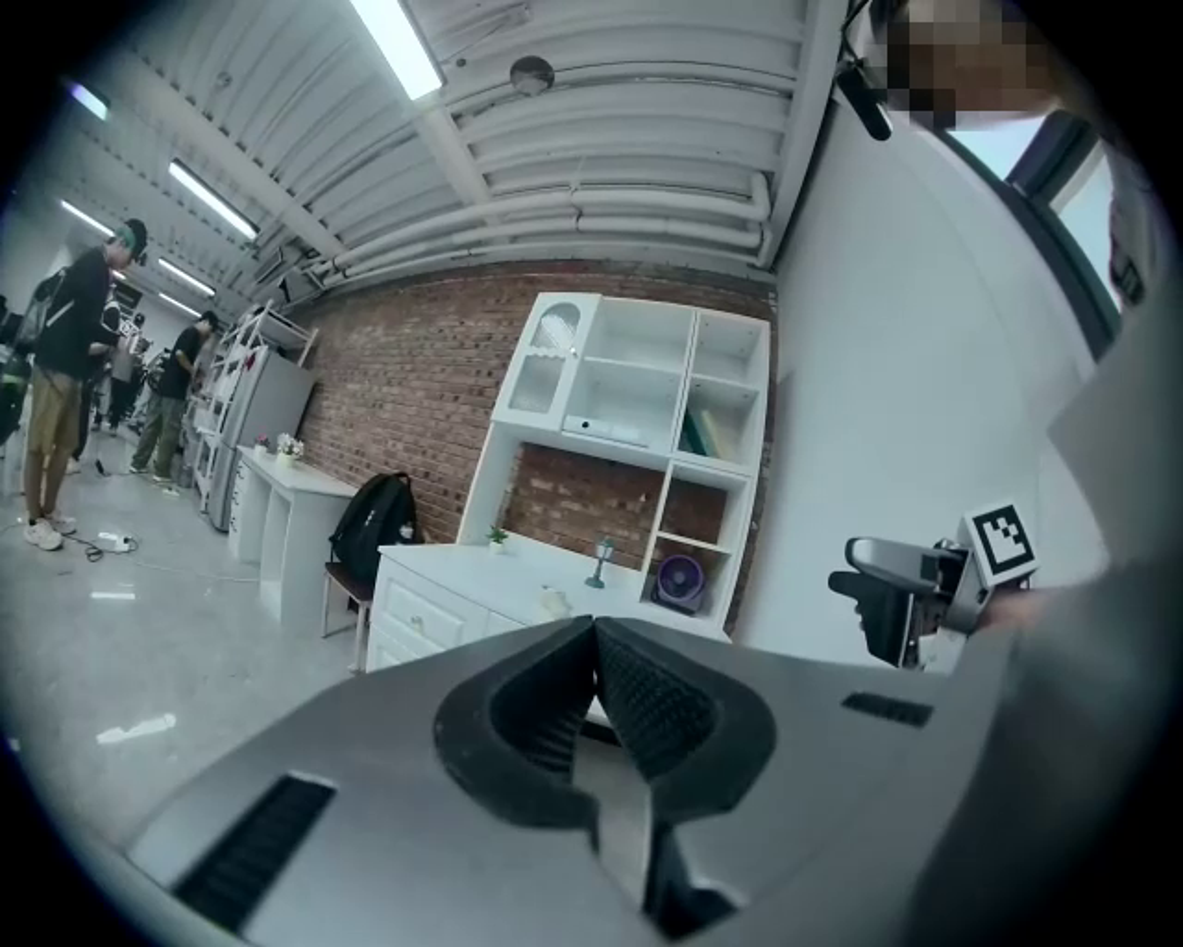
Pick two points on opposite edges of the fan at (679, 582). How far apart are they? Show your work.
Real size ≈ 16.4 cm
Edges: (656, 574), (703, 591)
Size in pixels = √((703 − 656)² + (591 − 574)²) = 50 px
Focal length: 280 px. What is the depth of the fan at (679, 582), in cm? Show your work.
Distance from the camera = focal length × real size / size in pixels = 280 × 16.4 / 50 = 91.8 cm
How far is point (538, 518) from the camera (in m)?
1.308
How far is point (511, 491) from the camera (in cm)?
136.0
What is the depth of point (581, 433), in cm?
100.3
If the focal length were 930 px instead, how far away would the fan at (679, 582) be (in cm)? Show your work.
Distance from the camera = focal length × real size / size in pixels = 930 × 16.4 / 50 = 305.0 cm
